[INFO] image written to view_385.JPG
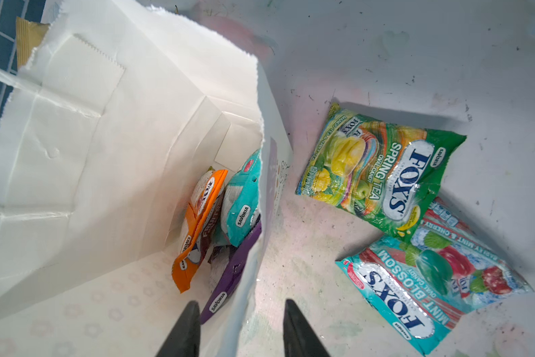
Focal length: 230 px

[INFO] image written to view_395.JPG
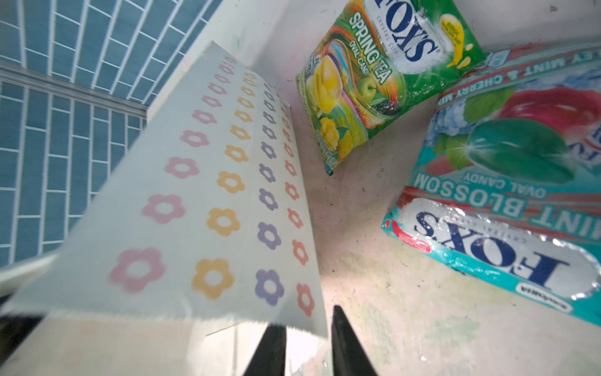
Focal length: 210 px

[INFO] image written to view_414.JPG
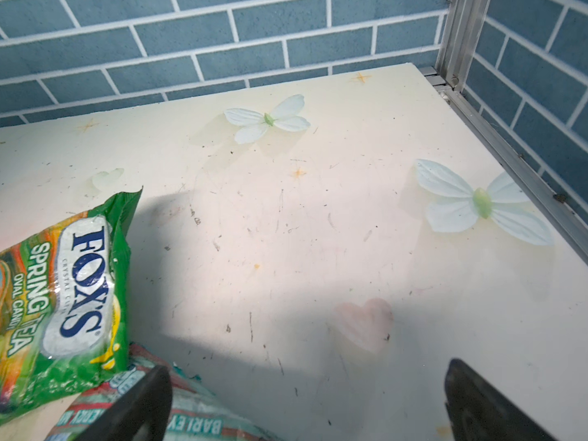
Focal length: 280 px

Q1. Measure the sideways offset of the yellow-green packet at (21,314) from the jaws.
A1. Left 6.6 inches.

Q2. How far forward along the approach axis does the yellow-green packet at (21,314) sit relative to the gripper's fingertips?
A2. 2.5 inches.

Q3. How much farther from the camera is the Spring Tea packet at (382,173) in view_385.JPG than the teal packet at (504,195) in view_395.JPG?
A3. 6.4 inches.

